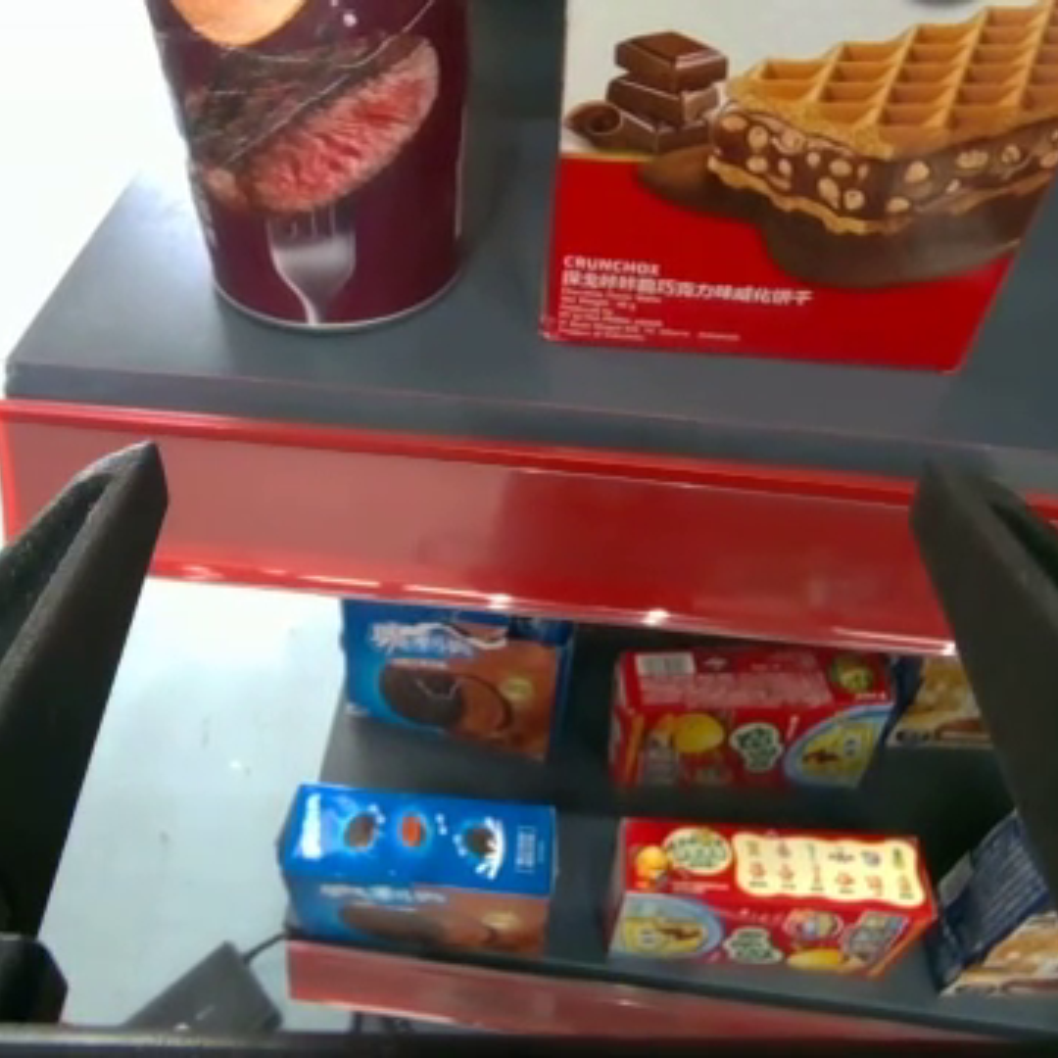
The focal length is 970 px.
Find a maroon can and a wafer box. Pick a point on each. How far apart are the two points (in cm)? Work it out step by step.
Maroon can: at (321, 83), depth: about 19.3 cm
Wafer box: at (818, 142), depth: about 18.5 cm
Offset across the image: about 9.8 cm
Depth offset = 19.3 - 18.5 = 0.8 cm
Distance = sqrt(offset across the image^2 + depth offset^2) = sqrt(9.8^2 + 0.8^2) = 9.8 cm
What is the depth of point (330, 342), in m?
0.23
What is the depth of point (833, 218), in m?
0.20
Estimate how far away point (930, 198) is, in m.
0.19
